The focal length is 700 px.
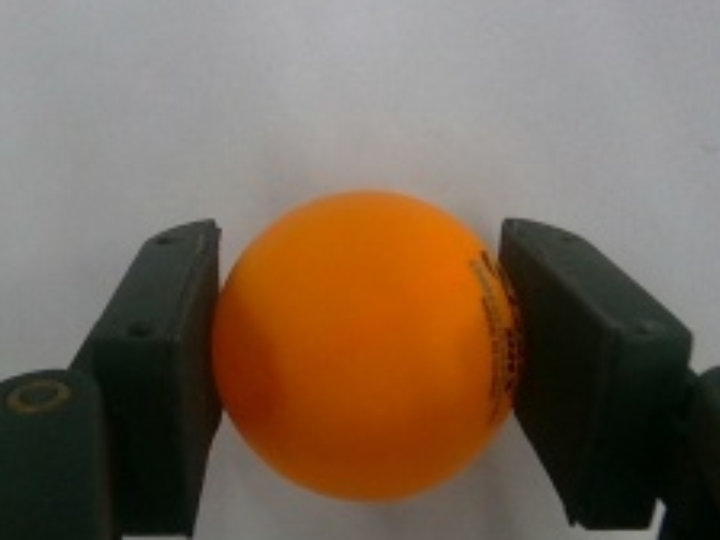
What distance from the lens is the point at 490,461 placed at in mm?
114

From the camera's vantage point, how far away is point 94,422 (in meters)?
0.066

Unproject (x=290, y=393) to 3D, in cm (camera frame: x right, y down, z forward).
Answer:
(-0.9, 1.5, 8.5)

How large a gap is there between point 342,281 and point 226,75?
52 millimetres

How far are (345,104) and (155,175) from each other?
34mm

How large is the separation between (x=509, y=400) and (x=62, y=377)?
54mm

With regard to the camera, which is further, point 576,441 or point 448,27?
point 448,27

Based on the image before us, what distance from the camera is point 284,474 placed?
3.56 inches

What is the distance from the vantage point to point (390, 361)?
0.274 feet

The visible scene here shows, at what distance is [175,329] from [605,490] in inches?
2.02

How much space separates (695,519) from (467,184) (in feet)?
0.205

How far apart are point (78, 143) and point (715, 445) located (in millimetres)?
103

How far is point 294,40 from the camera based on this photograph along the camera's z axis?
11.9 centimetres

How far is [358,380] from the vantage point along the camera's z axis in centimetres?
8.4

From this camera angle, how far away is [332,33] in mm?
120

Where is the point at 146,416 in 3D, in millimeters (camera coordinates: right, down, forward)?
(-23, 16, 74)

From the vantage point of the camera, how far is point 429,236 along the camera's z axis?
0.089m

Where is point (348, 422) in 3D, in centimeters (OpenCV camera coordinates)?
(-0.1, 1.8, 8.4)

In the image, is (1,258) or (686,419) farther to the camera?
(1,258)

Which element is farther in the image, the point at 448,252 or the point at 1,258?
the point at 1,258

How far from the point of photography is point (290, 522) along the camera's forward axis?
0.113 m
